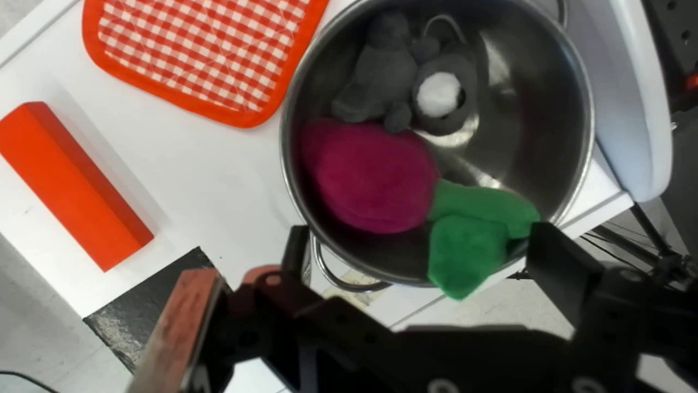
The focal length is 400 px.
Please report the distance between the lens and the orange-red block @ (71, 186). around 0.211 m
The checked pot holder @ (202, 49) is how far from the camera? around 0.205 m
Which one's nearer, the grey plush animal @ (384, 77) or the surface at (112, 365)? the grey plush animal @ (384, 77)
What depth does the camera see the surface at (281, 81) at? around 0.208 m
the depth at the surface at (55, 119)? around 0.214 m
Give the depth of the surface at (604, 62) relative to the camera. around 0.171 m
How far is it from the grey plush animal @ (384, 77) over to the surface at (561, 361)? around 0.134 m
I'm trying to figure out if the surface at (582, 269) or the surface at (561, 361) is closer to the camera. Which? the surface at (561, 361)
